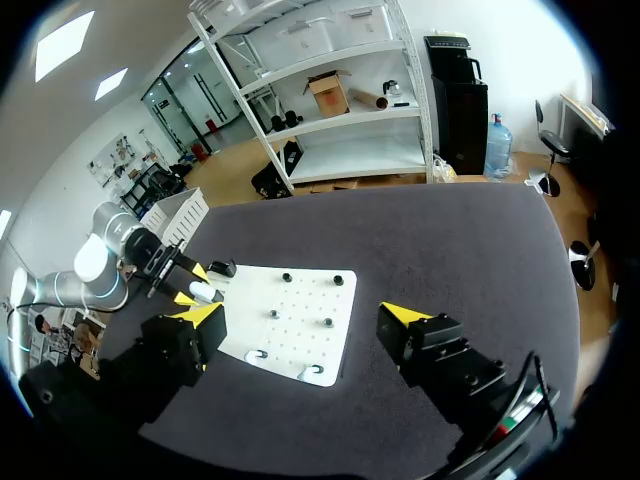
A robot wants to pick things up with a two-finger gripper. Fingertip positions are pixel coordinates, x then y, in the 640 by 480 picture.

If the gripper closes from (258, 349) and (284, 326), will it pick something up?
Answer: No

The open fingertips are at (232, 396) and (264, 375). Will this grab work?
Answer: No

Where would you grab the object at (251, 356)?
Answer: [[249, 367], [273, 348]]

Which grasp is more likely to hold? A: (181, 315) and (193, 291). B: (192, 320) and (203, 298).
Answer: A

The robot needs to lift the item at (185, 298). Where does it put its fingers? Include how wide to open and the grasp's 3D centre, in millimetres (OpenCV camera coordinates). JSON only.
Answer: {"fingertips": [[182, 313], [192, 293]], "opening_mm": 43, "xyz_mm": [-212, 124, 317]}

